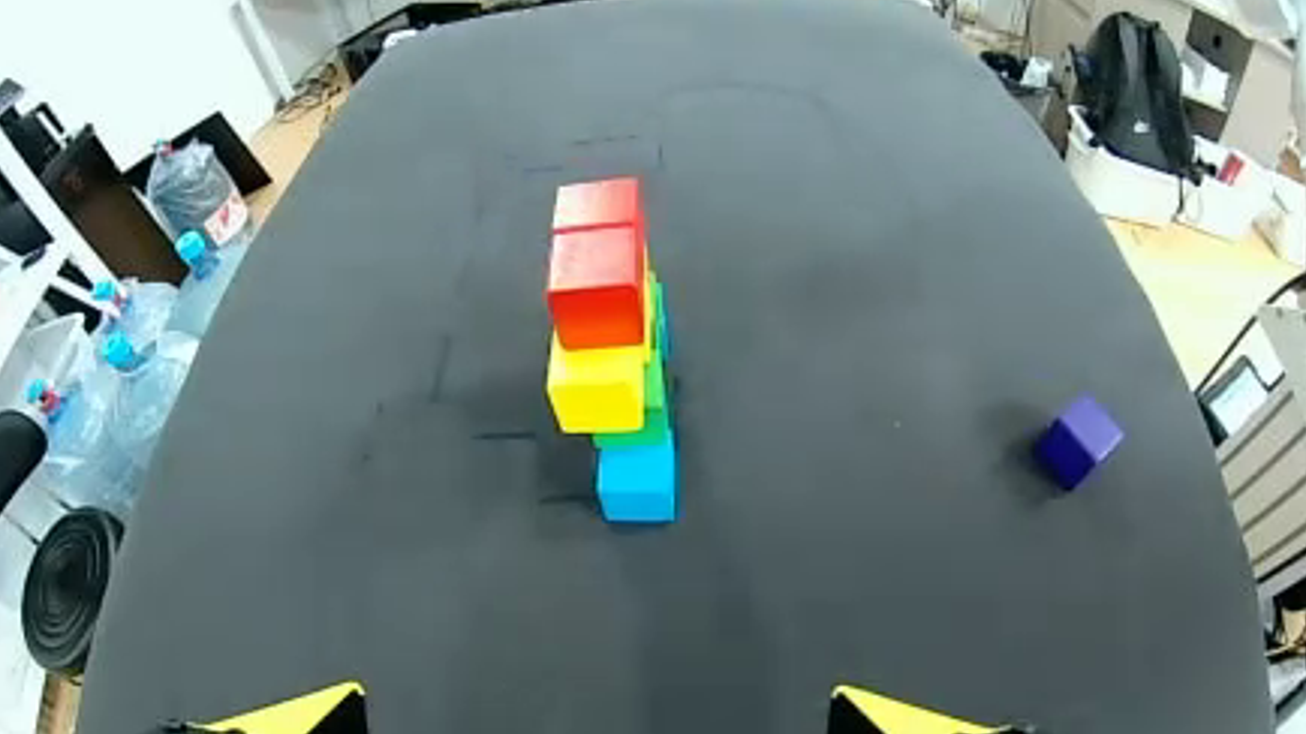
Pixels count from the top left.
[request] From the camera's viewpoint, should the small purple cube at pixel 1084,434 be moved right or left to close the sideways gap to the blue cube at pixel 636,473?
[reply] left
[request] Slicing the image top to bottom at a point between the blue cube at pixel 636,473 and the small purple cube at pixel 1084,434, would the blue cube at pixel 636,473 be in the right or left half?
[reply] left
